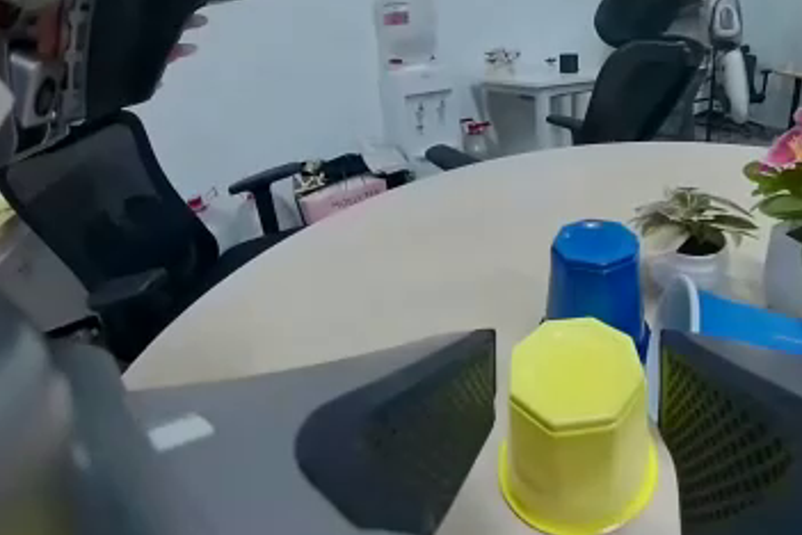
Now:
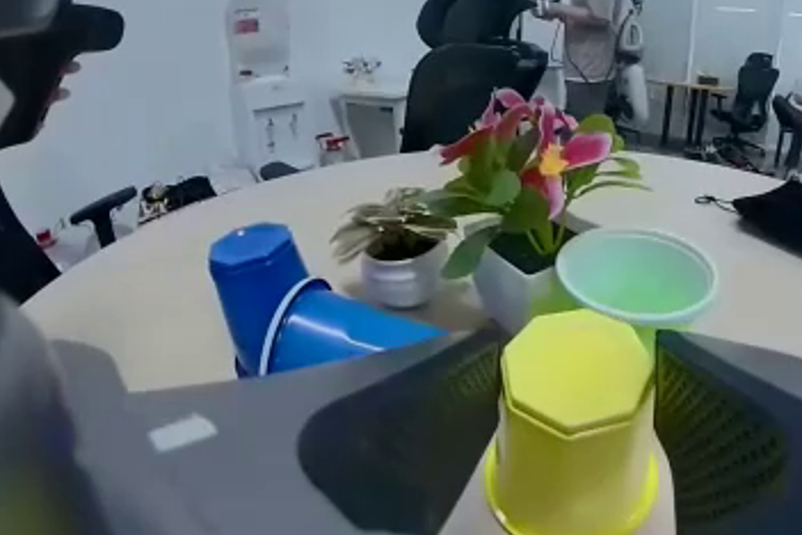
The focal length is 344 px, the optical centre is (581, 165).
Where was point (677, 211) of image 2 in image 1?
out of view
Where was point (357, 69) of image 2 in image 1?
[498, 59]
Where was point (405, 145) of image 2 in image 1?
[580, 136]
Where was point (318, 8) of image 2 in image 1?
[459, 1]
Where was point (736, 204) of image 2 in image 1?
out of view
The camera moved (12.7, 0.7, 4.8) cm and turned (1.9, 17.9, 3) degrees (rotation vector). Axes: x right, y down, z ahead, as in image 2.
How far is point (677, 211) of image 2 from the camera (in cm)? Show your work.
In image 1: out of view, so can't triangulate
Depth by eye ≈ 39.6 cm
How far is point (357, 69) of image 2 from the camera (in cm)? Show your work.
In image 1: (498, 59)
Lens distortion: too large to triangulate
Depth by eye ≈ 154.7 cm
